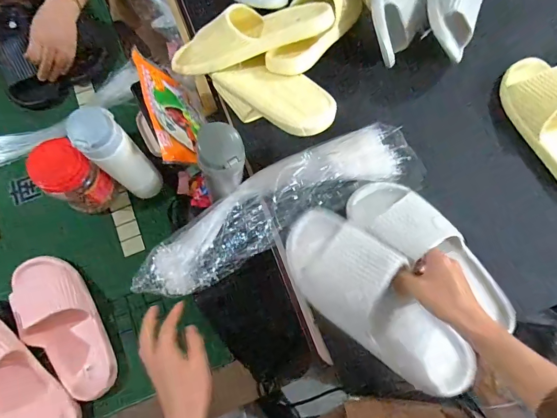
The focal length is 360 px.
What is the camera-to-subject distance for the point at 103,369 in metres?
0.595

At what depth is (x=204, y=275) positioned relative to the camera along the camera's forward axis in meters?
0.563

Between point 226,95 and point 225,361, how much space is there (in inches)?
17.12

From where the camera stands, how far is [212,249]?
55.8 cm

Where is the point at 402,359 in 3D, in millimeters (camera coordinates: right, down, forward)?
(160, 194, 471)

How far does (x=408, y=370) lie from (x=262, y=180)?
330 millimetres

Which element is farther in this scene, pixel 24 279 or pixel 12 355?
pixel 24 279

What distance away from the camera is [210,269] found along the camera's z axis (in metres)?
0.562

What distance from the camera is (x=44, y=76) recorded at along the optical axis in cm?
73.6

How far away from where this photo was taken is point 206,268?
56.0cm

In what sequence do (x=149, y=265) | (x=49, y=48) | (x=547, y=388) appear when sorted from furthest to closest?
1. (x=49, y=48)
2. (x=149, y=265)
3. (x=547, y=388)

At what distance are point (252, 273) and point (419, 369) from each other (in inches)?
11.40

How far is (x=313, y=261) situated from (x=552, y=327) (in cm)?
54.4

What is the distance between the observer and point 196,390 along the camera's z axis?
40.9cm

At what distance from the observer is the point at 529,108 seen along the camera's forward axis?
577mm

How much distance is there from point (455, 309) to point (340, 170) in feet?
0.797

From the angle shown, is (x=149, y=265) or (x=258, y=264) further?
(x=258, y=264)

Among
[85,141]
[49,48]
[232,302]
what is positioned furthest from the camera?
[49,48]

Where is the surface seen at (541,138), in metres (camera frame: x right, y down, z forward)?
(0.413, -0.111, 0.571)

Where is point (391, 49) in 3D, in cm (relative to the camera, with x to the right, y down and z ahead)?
(18.1, -25.5, 58.5)

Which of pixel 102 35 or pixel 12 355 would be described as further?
pixel 102 35

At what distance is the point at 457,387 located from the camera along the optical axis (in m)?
0.453

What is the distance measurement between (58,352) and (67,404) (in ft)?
0.270
